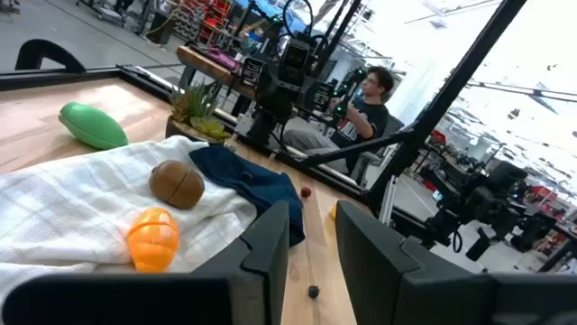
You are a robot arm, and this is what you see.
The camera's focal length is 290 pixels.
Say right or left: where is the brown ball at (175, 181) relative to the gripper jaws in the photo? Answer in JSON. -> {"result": "left"}
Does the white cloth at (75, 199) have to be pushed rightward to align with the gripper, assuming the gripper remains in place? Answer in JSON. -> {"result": true}
